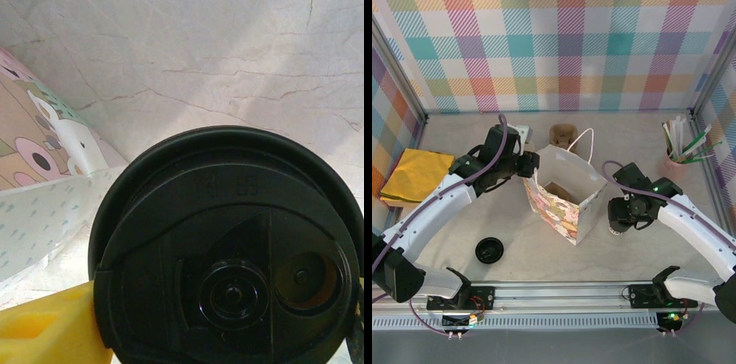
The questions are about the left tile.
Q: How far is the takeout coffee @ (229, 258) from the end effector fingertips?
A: 0.021 m.
